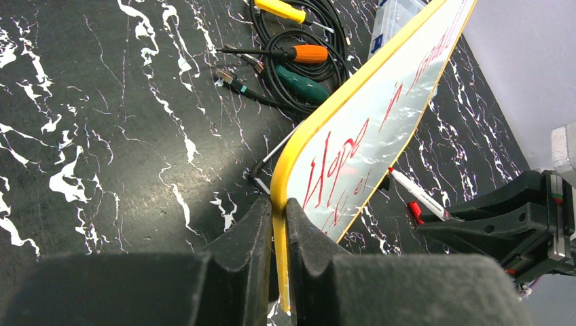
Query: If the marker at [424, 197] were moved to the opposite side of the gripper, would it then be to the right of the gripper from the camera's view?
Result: No
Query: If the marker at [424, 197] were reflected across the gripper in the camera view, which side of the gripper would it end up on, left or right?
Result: Left
